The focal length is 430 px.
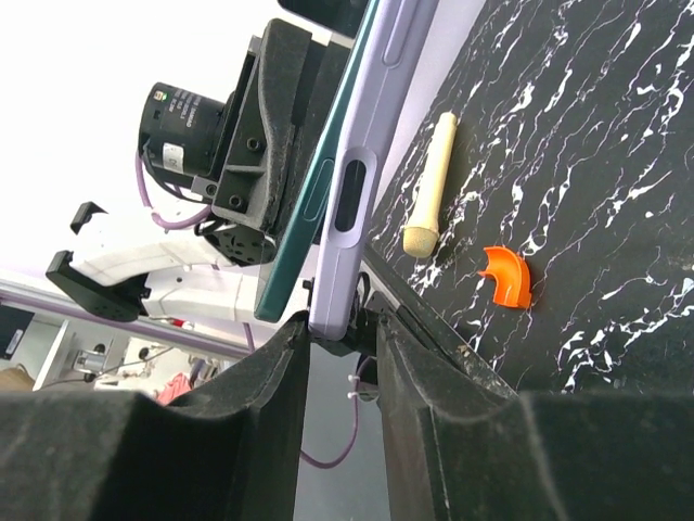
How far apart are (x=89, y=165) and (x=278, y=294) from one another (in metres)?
0.710

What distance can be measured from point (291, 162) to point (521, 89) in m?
0.497

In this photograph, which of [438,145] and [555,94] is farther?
[438,145]

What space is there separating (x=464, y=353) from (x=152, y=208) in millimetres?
365

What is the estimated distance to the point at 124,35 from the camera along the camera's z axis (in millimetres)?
632

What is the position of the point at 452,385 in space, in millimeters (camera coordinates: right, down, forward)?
(20, 23, 82)

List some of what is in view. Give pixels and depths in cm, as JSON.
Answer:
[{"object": "lilac phone case", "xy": [367, 152], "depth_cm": 10.2}]

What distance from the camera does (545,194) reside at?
0.456 metres

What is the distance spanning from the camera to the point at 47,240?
70.8 centimetres

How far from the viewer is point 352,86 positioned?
0.100 m

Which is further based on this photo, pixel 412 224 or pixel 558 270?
pixel 412 224

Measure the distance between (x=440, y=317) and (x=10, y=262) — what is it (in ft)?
2.318

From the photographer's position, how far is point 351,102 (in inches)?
3.81

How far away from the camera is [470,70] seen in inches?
26.69

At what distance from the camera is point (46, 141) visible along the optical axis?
0.655m

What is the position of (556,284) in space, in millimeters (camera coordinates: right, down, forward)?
(200, 19, 405)

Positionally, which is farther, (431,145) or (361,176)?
(431,145)

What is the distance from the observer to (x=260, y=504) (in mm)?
71
